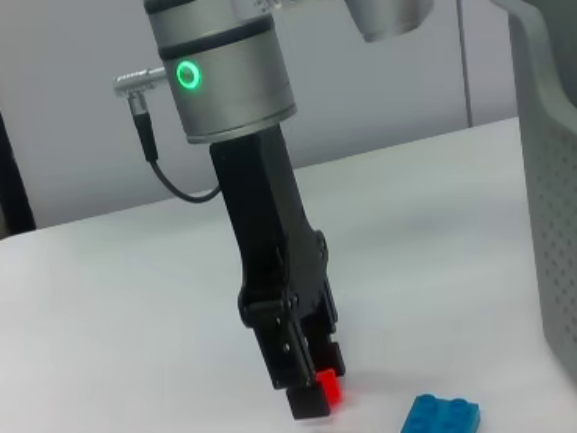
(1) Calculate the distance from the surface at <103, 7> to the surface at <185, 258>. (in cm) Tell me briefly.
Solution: About 22.3 centimetres, straight-line.
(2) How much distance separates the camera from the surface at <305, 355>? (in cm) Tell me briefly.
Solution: 45.5 centimetres or so.
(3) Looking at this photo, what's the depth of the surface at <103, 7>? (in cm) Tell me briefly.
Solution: Roughly 75.4 centimetres from the viewpoint.
